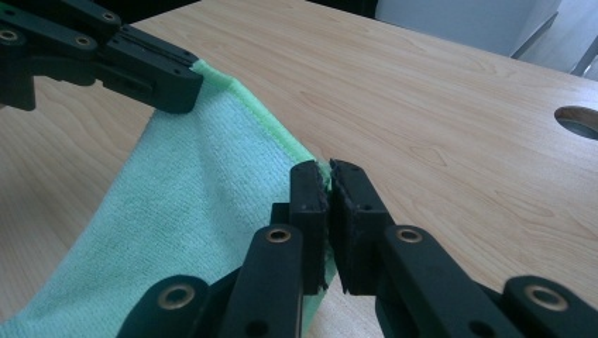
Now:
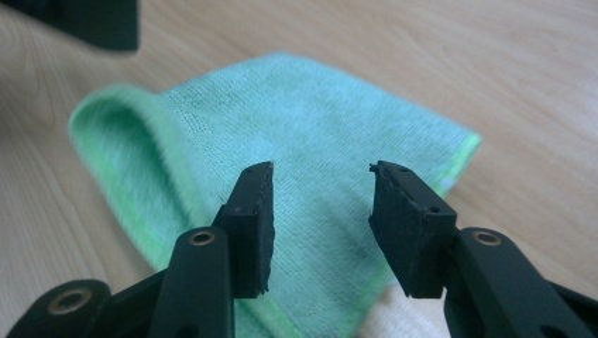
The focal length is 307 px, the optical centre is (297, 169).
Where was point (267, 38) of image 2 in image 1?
hidden
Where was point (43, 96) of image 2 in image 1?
out of view
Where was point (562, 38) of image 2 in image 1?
[450, 152]
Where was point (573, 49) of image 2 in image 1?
[459, 164]
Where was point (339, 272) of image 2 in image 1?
out of view
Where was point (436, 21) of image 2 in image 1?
[346, 137]
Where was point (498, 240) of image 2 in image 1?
on the gripper
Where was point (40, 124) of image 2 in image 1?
out of view
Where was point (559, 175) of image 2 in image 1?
hidden
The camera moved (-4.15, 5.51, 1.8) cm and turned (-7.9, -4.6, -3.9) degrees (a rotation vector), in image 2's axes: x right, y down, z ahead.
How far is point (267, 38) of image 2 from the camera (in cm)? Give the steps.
In image 1: hidden, so can't triangulate
Depth by eye ≈ 23.4 cm
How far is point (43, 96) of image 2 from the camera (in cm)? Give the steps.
In image 1: out of view, so can't triangulate
Depth by eye ≈ 20.7 cm
